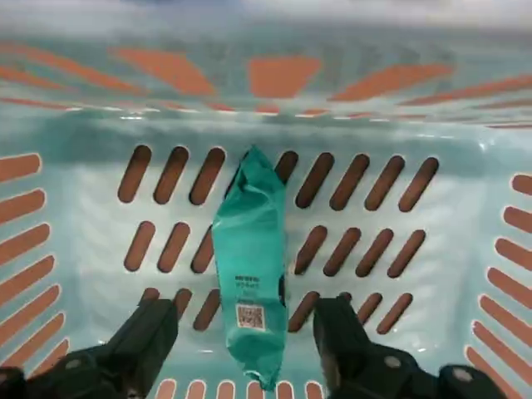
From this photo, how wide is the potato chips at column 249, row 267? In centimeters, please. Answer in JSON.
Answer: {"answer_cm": 3.5}
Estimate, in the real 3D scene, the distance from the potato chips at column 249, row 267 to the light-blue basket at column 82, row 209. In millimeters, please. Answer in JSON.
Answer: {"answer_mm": 115}
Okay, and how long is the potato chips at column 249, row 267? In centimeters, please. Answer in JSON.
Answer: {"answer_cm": 12.8}
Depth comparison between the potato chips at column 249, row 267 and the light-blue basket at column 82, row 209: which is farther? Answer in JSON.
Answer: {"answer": "light-blue basket"}
